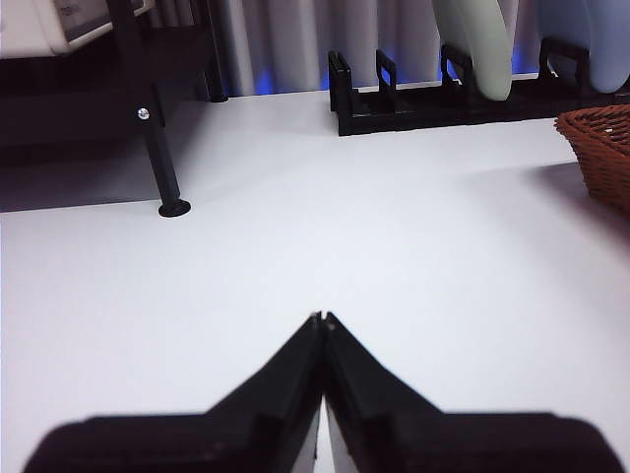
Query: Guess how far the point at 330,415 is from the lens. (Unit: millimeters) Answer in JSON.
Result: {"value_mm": 107}
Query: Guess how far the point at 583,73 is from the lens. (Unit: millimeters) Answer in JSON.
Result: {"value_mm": 566}
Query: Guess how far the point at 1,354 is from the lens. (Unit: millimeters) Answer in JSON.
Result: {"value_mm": 277}
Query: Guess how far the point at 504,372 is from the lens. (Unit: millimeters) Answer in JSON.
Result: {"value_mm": 246}
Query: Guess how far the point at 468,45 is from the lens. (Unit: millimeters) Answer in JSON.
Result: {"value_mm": 536}
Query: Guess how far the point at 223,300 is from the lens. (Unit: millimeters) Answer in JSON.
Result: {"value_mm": 310}
